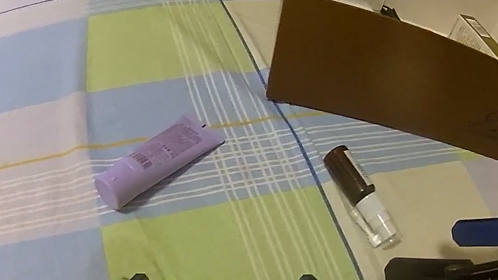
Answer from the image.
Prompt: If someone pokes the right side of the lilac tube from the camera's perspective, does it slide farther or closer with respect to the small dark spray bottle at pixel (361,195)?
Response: Farther

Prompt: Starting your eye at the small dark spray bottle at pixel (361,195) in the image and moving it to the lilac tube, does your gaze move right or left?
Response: Left

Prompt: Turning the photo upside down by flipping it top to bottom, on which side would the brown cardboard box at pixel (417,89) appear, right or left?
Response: Right

